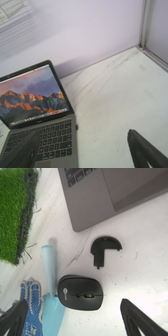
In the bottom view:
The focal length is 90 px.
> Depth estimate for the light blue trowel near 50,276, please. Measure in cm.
It's roughly 21.3 cm from the lens.
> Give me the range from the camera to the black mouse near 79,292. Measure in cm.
18.0 cm from the camera.
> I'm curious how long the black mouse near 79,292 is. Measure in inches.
Estimated 3.6 in.
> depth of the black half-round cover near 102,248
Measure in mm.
Looks like 178 mm.
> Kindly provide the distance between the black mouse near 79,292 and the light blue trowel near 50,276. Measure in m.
It's about 0.075 m.
